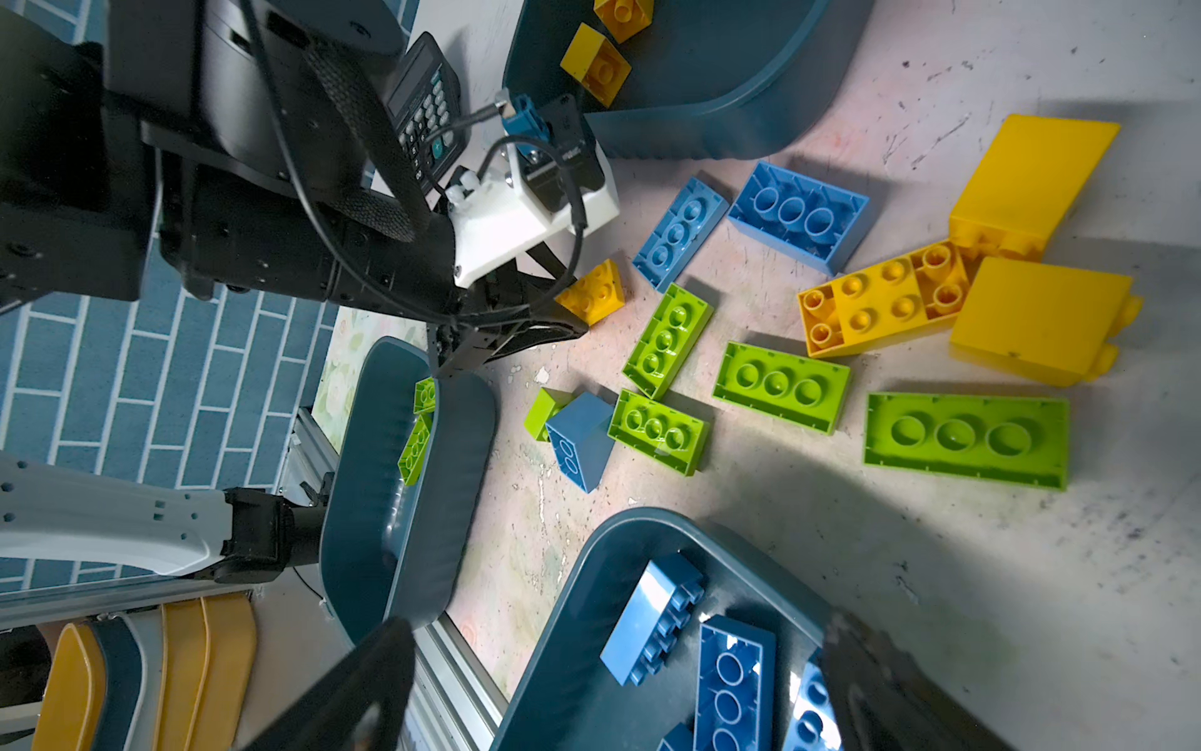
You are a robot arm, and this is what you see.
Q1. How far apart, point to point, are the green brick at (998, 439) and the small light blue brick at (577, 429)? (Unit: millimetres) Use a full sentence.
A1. distance from the green brick at (998, 439) to the small light blue brick at (577, 429) is roughly 204 millimeters

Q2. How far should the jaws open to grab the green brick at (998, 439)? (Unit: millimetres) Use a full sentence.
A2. From the image, the width of the green brick at (998, 439) is estimated at 30 millimeters.

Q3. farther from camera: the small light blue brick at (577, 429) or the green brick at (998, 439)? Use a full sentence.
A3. Checking the small light blue brick at (577, 429) against the green brick at (998, 439), the farther from the camera turns out to be the small light blue brick.

